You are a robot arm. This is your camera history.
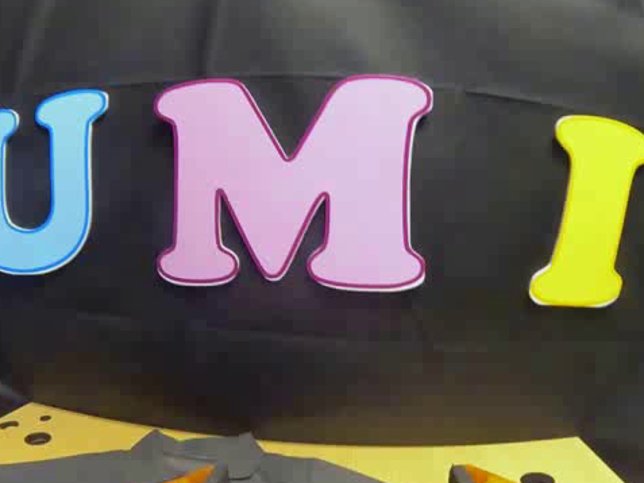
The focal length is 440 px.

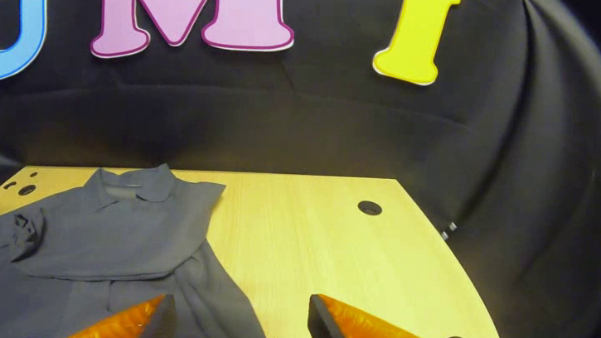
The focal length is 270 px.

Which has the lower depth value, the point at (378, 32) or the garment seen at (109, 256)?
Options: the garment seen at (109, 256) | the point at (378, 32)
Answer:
the garment seen at (109, 256)
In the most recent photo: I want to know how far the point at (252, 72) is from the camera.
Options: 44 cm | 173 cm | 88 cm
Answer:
44 cm
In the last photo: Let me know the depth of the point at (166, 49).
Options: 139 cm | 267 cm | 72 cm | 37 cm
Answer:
37 cm
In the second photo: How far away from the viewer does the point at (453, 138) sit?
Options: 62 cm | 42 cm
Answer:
62 cm
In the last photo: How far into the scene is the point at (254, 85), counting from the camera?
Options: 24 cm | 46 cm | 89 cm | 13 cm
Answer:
46 cm
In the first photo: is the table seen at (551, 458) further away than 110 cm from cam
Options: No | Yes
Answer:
No
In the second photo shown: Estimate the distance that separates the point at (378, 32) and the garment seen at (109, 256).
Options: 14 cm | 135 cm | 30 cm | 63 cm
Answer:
63 cm
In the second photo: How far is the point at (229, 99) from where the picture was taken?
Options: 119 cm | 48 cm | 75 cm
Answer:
48 cm
